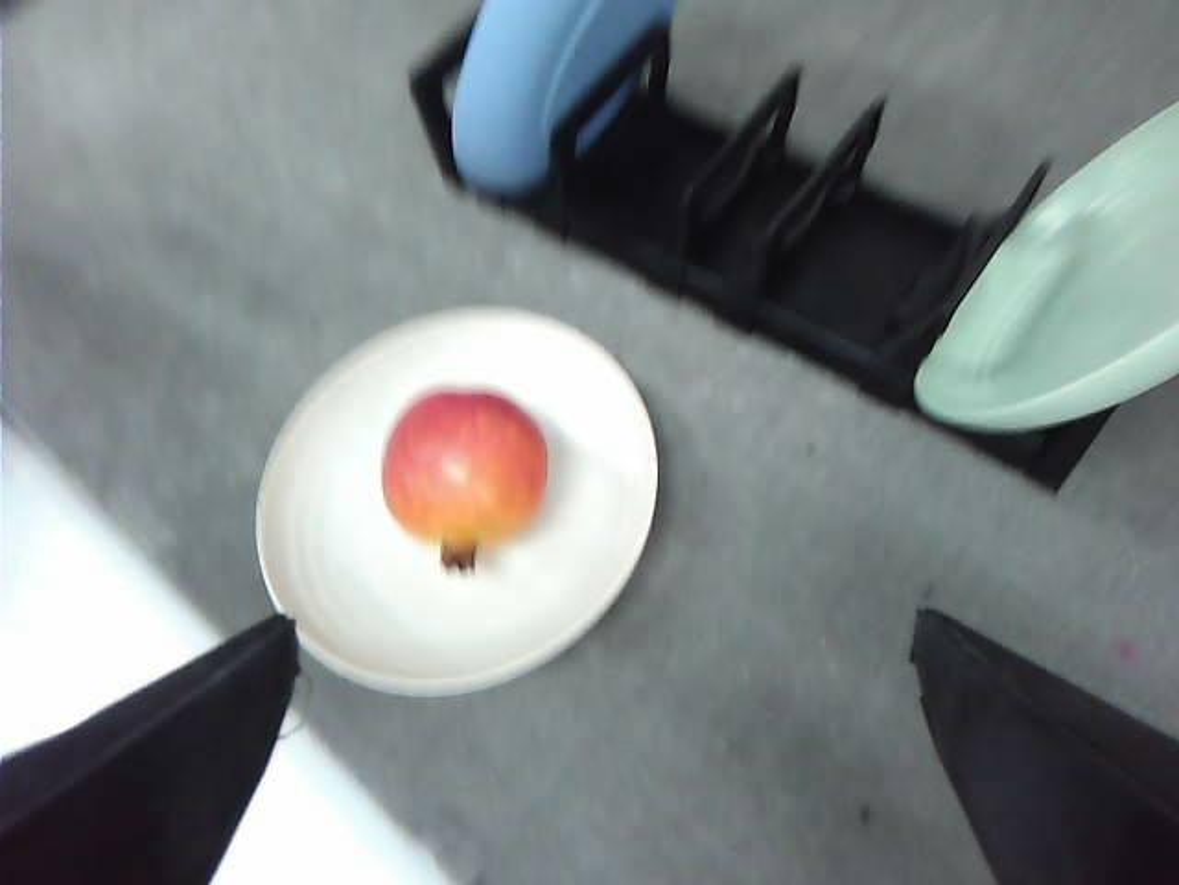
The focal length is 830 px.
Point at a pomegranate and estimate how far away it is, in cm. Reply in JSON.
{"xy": [465, 469], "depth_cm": 36.1}
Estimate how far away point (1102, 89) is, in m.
0.52
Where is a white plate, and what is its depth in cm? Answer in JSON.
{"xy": [402, 625], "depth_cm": 39.6}
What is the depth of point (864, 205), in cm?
48.7
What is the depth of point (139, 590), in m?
0.43
